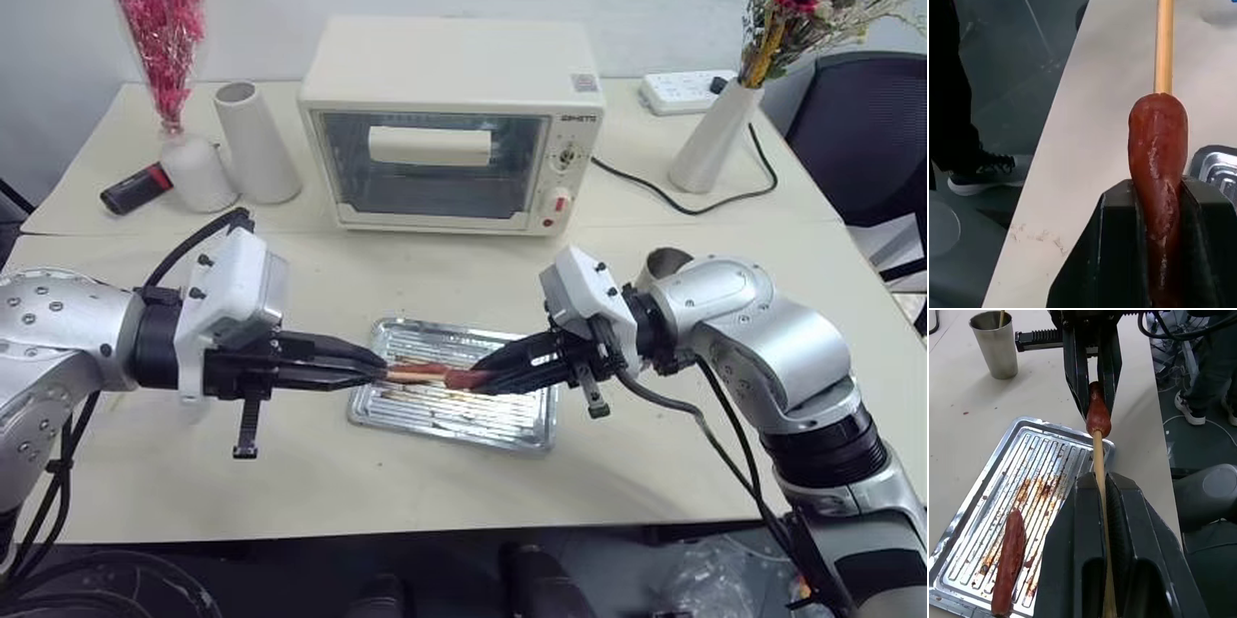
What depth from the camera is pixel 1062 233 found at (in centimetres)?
25.3

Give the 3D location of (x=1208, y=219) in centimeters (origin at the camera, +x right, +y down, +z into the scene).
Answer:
(2.2, 1.1, 6.9)

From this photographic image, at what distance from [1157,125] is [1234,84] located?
0.853ft

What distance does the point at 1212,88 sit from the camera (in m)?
0.323

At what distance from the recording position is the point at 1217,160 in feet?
0.861

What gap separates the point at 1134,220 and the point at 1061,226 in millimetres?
189

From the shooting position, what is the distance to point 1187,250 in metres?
0.075

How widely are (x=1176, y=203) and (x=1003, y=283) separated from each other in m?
0.173

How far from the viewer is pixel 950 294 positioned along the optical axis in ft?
1.340

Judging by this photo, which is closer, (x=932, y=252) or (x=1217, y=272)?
(x=1217, y=272)

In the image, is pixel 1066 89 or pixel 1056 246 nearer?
pixel 1056 246

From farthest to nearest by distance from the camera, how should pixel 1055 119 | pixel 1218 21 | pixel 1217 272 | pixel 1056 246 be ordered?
1. pixel 1218 21
2. pixel 1055 119
3. pixel 1056 246
4. pixel 1217 272

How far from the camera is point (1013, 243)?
0.248 meters

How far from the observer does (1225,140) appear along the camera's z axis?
28.7 centimetres

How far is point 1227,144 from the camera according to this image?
0.284m

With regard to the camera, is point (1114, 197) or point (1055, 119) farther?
point (1055, 119)

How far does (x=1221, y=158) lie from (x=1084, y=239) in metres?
0.210

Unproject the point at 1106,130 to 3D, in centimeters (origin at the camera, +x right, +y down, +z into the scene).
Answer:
(1.8, -1.7, 30.5)

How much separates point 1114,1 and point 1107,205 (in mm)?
382

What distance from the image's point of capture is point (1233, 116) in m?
0.300

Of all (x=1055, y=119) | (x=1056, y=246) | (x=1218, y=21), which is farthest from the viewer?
(x=1218, y=21)

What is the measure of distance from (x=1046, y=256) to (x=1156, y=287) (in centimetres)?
17.4

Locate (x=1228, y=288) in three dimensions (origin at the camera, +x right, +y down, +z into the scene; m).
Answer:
(0.021, 0.020, 0.058)
